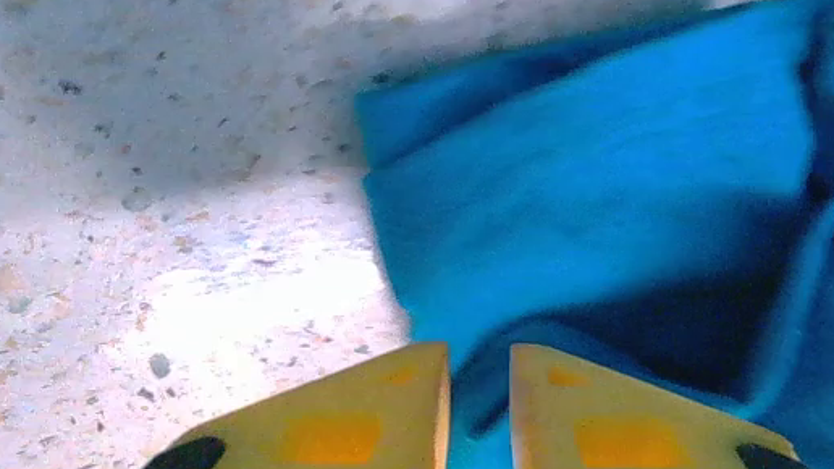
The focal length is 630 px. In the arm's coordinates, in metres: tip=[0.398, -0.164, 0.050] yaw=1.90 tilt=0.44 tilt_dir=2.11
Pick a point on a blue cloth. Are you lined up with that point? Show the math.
Blue cloth: pixel (726, 204)
Going straight down, the gripper lands at: (412, 272)
Error right in the image ≈ 0.066 m
Error up in the image ≈ 0.006 m
Image right, in the arm's axes = (cos(yaw), sin(yaw)) = (cos(1.90), sin(1.90)) = (-0.323, 0.946)
Image up, in the arm's axes = (-sin(yaw), cos(yaw)) = (-0.946, -0.323)
Move = error right * image right + error up * image up = 0.066 * (-0.323, 0.946) + 0.006 * (-0.946, -0.323) = (-0.027, 0.060) m
Goal = tip + move = (0.398, -0.164) + (-0.027, 0.060) = (0.371, -0.104) m
Distance to move = sqrt((-0.027)^2 + 0.060^2) = 0.066 m
Lined up (within 0.02 m)? 0.066 >= 0.02, so no
